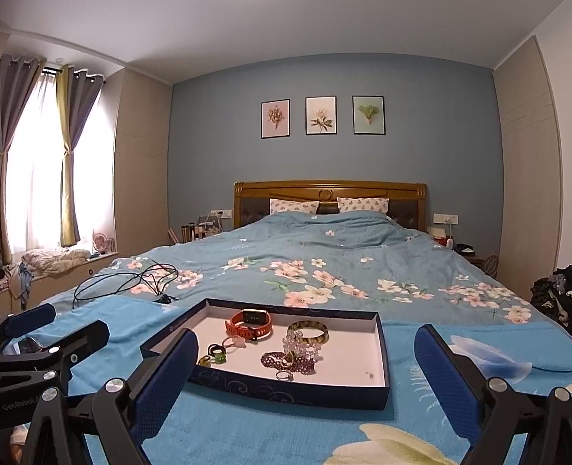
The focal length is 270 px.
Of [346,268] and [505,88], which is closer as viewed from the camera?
[346,268]

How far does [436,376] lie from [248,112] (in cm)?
281.8

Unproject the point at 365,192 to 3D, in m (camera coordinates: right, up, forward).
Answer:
(0.687, 0.352, 2.243)

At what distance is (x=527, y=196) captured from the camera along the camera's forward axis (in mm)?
1497

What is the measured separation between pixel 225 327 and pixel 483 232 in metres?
2.561

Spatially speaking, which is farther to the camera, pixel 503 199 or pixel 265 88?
pixel 265 88

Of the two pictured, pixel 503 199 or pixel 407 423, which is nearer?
pixel 407 423

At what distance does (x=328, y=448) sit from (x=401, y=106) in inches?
102.18

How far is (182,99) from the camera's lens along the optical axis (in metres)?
2.738

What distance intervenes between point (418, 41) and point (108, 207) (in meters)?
3.269

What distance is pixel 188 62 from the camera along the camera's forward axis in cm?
228.0

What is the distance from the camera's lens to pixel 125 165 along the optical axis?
2.269 m

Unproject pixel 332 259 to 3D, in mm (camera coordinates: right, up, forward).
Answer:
(197, -114, 1117)

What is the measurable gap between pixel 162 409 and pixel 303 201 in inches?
91.63

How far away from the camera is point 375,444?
16.8 cm

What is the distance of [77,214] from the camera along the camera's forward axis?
78.81 inches

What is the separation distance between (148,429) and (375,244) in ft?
5.659

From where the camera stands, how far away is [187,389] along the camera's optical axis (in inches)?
9.83

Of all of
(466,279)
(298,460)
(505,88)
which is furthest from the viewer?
(505,88)

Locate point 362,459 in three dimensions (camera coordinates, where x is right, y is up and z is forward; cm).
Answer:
(6.0, -18.5, 15.3)

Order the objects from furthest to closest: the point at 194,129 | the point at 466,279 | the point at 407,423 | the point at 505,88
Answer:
the point at 194,129 → the point at 505,88 → the point at 466,279 → the point at 407,423

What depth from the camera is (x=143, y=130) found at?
2.427 m

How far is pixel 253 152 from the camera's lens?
257.7 centimetres
